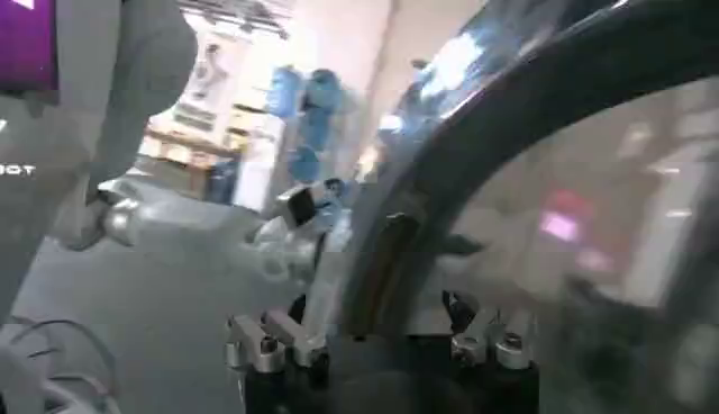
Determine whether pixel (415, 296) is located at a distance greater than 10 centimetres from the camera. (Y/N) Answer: Y
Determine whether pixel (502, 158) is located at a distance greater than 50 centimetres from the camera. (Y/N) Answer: N
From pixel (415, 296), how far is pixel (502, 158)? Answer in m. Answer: 0.090 metres
